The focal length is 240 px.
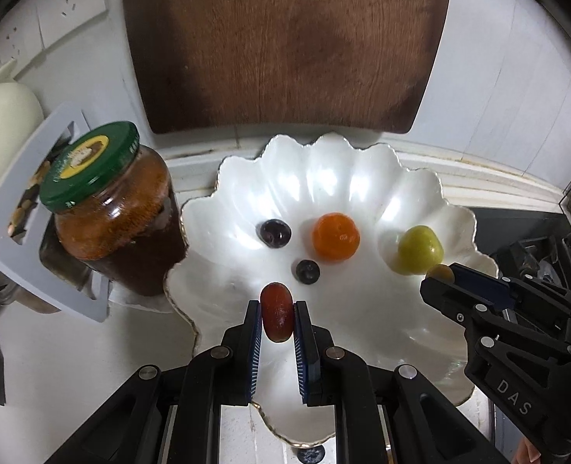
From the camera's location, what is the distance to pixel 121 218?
121 mm

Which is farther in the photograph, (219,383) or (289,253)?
(289,253)

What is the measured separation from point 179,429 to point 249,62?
0.22 metres

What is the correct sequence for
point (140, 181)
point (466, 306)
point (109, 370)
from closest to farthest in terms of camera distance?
point (466, 306), point (140, 181), point (109, 370)

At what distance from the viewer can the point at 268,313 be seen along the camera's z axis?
110mm

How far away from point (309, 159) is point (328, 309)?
156 millimetres

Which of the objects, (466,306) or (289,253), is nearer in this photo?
(466,306)

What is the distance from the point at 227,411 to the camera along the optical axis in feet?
0.49

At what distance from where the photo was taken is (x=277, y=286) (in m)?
0.12

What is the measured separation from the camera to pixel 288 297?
4.63 inches

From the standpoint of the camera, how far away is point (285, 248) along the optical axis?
230mm

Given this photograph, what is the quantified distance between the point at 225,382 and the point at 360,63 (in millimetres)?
232

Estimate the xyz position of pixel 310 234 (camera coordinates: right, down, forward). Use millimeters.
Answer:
(25, 3, 239)

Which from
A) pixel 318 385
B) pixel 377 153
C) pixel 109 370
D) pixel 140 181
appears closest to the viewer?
pixel 318 385

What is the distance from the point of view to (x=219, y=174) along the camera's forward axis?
0.20m

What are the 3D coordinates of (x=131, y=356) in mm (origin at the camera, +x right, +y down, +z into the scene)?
(-145, 115, 166)

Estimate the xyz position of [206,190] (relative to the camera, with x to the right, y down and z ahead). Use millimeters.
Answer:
(-99, -54, 284)

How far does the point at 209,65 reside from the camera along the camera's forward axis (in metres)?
0.15

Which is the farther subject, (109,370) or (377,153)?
(377,153)

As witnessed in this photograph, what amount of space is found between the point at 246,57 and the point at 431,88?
21.0 cm

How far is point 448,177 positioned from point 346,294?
27.1 cm

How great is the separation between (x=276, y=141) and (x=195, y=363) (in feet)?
0.70

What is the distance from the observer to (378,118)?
205 mm
